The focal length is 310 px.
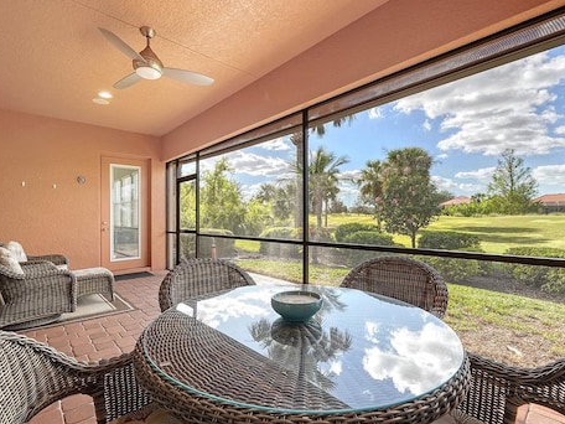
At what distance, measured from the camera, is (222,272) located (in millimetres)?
2097

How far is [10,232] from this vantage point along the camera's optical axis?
16.5 feet

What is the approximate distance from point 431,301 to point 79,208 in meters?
6.02

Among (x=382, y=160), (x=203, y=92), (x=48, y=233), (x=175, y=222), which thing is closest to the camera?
(x=382, y=160)

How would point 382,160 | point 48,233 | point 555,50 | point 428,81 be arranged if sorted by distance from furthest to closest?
point 48,233 → point 382,160 → point 428,81 → point 555,50

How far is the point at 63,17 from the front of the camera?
8.56ft

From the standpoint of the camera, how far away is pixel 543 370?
111 centimetres

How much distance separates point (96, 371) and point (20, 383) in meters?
0.25

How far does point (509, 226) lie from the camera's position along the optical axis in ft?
7.61

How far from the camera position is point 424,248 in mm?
2556

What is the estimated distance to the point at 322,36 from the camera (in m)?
2.88

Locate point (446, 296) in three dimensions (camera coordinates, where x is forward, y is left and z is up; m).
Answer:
(1.76, -0.92, -0.48)

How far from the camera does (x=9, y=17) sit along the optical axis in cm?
261

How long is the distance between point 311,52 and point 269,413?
311 cm

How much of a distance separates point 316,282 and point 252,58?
2.49m

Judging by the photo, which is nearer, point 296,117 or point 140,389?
point 140,389

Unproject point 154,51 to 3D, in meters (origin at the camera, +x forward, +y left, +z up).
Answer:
(3.12, 1.29, 1.61)

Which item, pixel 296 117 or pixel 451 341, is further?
pixel 296 117

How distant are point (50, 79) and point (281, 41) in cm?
299

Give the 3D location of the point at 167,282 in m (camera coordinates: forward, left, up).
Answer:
(1.86, 0.68, -0.42)

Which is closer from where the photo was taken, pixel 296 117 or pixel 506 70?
pixel 506 70

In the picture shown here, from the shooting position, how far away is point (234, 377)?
2.93 ft

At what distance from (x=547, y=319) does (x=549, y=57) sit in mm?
1784
